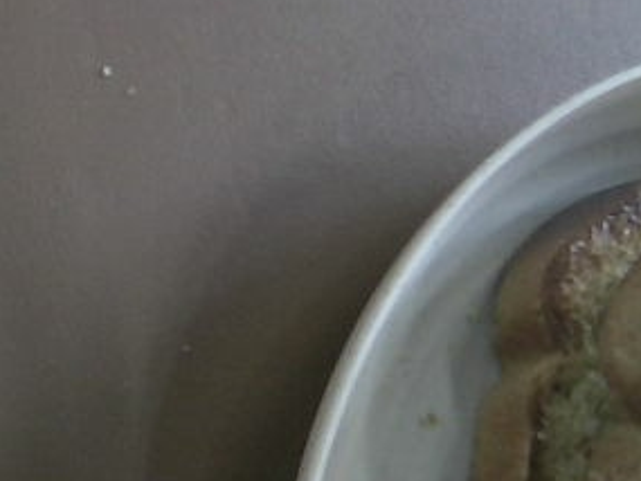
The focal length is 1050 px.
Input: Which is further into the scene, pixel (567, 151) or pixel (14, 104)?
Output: Pixel (567, 151).
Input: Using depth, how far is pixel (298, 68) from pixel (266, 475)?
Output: 7.2cm.
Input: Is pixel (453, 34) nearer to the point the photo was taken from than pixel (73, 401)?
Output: No.
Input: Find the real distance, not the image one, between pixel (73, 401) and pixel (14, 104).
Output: 4.9cm.
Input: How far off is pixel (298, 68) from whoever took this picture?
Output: 18.8cm.
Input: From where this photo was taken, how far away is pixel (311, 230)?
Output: 18.7cm.
